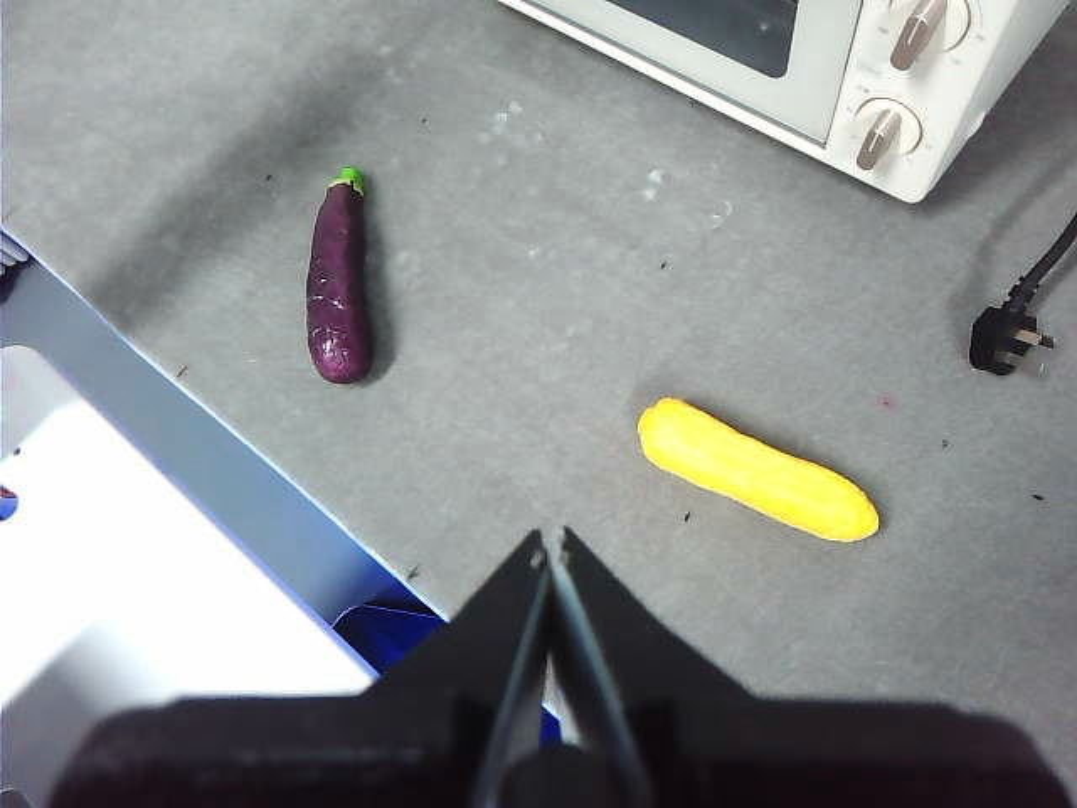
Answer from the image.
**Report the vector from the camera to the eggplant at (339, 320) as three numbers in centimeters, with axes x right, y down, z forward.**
(-13.0, -5.0, 46.5)

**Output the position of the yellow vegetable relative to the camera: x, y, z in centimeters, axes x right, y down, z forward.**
(7.4, 2.3, 40.6)

